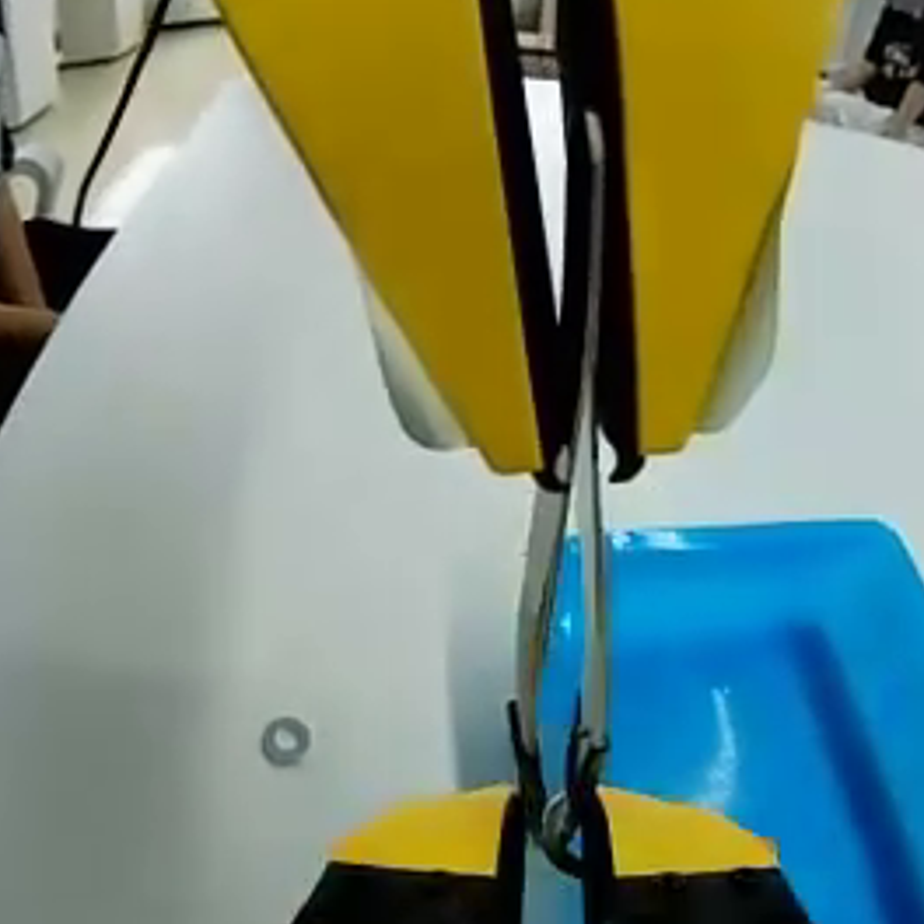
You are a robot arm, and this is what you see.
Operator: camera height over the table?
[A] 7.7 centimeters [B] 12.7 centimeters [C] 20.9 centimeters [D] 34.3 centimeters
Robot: C
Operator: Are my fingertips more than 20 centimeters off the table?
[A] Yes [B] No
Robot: B
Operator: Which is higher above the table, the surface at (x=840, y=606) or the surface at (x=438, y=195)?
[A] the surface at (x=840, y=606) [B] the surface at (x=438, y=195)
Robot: B
